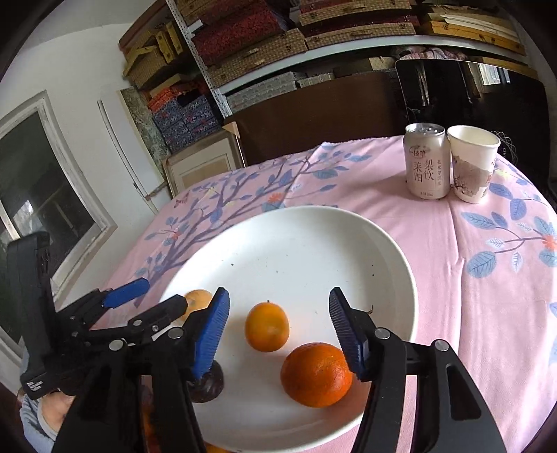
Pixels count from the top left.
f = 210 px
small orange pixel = (267, 327)
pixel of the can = (425, 162)
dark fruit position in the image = (209, 382)
